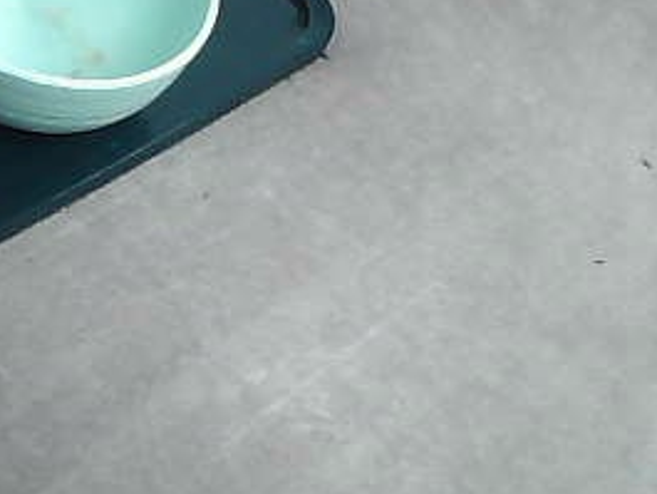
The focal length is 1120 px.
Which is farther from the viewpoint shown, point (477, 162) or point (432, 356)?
point (477, 162)

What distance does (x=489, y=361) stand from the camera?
1.468 ft

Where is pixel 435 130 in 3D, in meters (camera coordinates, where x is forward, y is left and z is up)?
(0.507, -0.047, 0.051)

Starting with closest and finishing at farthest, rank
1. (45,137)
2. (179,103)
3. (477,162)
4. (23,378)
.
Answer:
(23,378) < (45,137) < (179,103) < (477,162)

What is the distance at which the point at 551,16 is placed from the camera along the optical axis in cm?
58.5

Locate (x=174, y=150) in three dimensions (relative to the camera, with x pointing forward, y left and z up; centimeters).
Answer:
(44.5, 6.0, 3.8)

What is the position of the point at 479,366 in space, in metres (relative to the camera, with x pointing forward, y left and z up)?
(0.444, -0.060, -0.047)

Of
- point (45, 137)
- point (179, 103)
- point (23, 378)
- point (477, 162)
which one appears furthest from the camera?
point (477, 162)

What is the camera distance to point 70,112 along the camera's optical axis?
1.276ft

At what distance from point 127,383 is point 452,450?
0.12 m

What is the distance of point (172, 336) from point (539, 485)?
0.15m

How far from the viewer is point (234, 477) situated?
1.231 ft

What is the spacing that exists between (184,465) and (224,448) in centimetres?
1.6

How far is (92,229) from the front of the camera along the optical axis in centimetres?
40.9

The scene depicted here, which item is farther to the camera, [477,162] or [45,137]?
[477,162]

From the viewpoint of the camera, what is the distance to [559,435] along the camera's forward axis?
440 millimetres

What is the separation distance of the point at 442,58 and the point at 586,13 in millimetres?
105

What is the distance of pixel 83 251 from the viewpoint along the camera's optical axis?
1.320 ft

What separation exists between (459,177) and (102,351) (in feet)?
0.62

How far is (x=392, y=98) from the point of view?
0.51 metres

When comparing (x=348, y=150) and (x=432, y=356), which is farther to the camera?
(x=348, y=150)

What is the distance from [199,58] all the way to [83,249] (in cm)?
11.0

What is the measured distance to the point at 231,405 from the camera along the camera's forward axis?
0.39m
